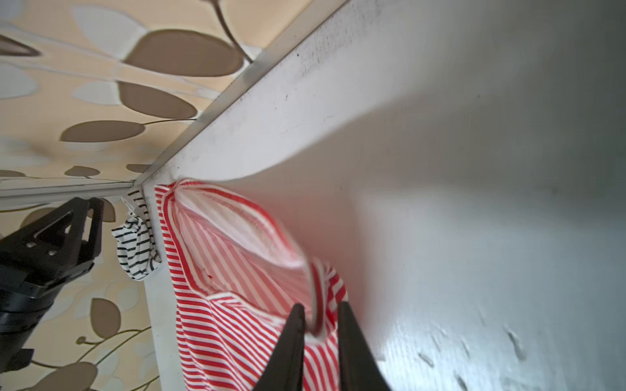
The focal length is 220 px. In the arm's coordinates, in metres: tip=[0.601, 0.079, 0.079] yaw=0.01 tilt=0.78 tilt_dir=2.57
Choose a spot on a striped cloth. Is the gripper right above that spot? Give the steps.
Striped cloth: pixel (229, 322)
Where the gripper would land: (377, 267)
Error right in the picture ≈ -0.159 m
Error up in the picture ≈ -0.091 m
Picture right, in the arm's axes = (cos(yaw), sin(yaw)) = (cos(0.01), sin(0.01)) = (1.000, 0.010)
Picture up, in the arm's axes = (-sin(yaw), cos(yaw)) = (-0.010, 1.000)
Move = error right × picture right + error up × picture up = -0.159 × (1.000, 0.010) + (-0.091) × (-0.010, 1.000) = (-0.158, -0.093) m
Goal = tip + move = (0.601, 0.079) + (-0.158, -0.093) = (0.443, -0.014) m
Distance to move = √((-0.158)² + (-0.093)²) = 0.183 m
Lined up (within 0.02 m)? 0.183 ≥ 0.02, so no
